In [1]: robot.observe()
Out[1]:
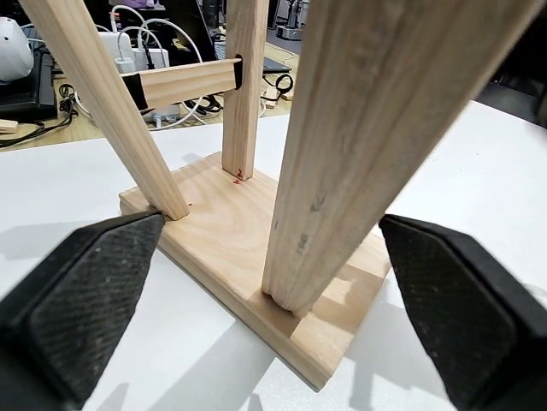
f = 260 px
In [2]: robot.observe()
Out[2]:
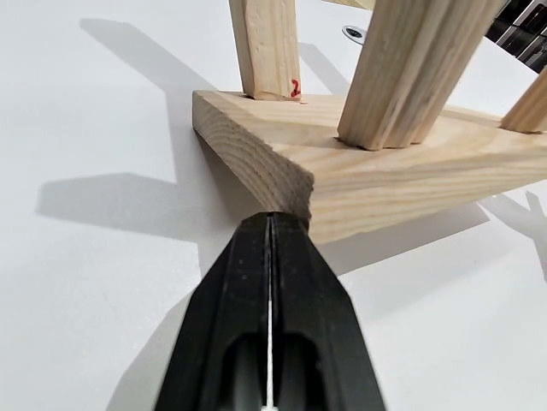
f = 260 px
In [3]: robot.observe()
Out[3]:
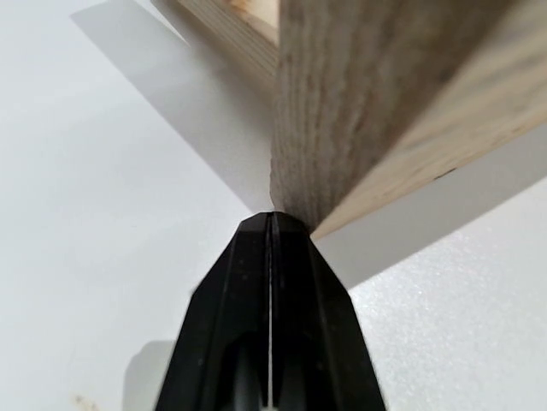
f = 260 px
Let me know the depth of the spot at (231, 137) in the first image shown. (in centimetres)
roughly 23.3 centimeters
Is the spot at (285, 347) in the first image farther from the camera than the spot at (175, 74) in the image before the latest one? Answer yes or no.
no
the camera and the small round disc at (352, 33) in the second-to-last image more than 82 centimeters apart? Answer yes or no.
no
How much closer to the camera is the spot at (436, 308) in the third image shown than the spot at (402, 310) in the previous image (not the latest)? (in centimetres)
5.2 centimeters
